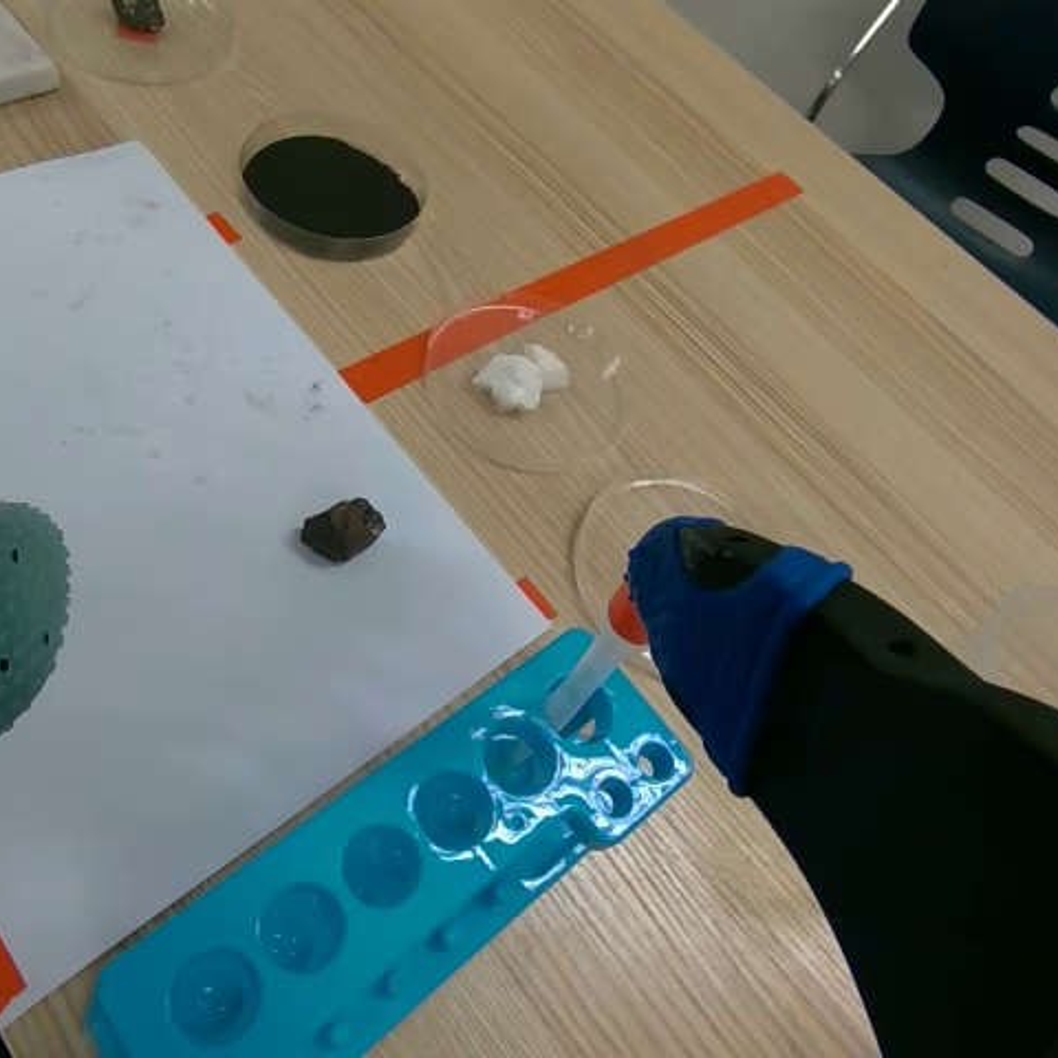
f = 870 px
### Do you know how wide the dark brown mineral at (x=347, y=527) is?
About 0.7 inches.

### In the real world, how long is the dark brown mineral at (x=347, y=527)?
About 1.1 inches.

